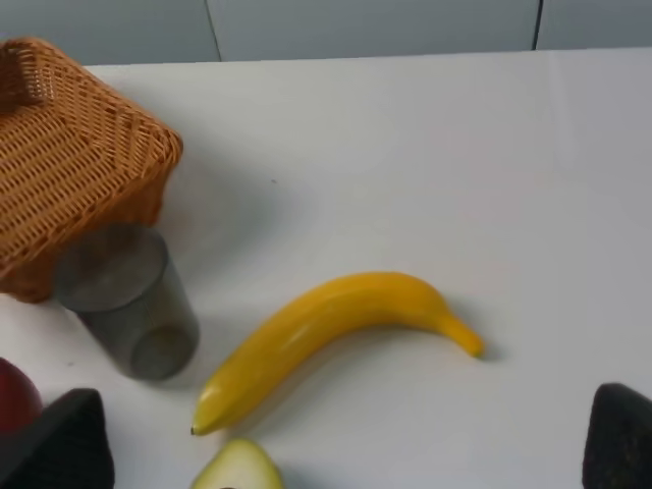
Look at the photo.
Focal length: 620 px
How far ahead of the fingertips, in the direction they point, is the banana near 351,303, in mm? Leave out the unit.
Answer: 275
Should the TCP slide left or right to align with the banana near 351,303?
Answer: right
